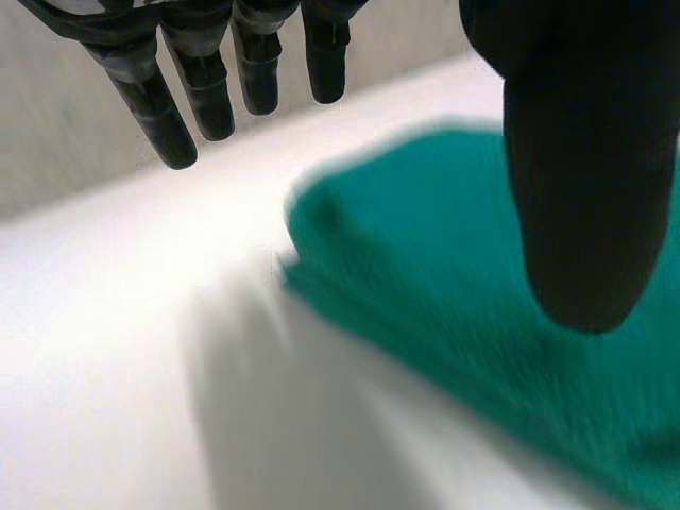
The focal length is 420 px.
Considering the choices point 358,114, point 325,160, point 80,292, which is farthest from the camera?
point 358,114

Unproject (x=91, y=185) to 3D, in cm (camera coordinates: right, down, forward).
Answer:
(-35.3, -10.4, 58.7)

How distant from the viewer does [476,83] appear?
605mm

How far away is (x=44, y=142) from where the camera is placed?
1.795 feet

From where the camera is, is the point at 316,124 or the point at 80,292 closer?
the point at 80,292

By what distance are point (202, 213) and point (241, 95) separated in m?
0.285

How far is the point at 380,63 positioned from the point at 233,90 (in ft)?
0.844

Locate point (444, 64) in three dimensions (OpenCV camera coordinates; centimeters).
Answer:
(18.3, -34.3, 73.1)

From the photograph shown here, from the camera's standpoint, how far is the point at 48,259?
15.95 inches

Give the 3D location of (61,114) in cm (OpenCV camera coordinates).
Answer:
(-36.8, -19.0, 54.3)

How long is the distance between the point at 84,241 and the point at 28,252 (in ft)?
0.224

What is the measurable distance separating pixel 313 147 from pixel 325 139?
0.023 meters

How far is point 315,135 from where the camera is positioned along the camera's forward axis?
55.0 centimetres

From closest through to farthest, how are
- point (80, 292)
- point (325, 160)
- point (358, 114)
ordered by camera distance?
point (80, 292) < point (325, 160) < point (358, 114)

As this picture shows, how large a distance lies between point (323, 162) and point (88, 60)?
1.133 feet

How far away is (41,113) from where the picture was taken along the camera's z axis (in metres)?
0.534

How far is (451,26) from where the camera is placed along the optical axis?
73.1 centimetres

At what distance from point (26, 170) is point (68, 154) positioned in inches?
2.19

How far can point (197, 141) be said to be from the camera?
0.626 meters

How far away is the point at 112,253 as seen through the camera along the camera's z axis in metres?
0.388

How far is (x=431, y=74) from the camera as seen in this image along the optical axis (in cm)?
68.9

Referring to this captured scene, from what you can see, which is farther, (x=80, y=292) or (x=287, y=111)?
(x=287, y=111)
